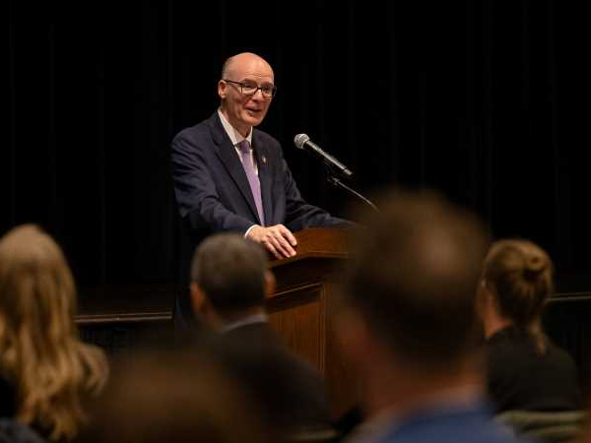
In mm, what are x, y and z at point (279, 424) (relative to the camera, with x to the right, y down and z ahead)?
(-20, 248, 2711)

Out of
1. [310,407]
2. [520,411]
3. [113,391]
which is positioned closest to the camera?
[113,391]

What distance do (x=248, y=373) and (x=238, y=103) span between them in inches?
208

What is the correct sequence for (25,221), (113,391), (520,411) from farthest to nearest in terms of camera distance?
(25,221) → (520,411) → (113,391)

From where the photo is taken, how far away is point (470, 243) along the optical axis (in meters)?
2.49

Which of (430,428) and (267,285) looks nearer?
(430,428)

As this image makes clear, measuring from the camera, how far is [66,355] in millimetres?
4569

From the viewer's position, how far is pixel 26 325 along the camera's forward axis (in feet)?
14.9

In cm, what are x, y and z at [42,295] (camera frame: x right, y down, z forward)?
(-52, 15, 456)

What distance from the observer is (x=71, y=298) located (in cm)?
466

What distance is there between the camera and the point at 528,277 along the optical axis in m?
5.52

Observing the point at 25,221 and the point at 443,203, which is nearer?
the point at 443,203

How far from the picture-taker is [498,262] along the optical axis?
5587 mm

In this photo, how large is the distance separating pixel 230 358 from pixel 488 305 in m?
2.35

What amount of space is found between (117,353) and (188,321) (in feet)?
7.24

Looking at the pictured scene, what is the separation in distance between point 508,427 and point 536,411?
18.0 inches

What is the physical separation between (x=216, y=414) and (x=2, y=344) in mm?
2537

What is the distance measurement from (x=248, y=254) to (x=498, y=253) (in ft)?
2.92

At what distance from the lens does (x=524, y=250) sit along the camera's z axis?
18.5 ft

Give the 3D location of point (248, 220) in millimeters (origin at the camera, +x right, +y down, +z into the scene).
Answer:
(-173, -5, 8196)

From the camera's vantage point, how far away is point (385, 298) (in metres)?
2.48

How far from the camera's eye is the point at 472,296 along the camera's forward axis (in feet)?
8.20

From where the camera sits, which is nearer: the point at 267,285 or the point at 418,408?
the point at 418,408
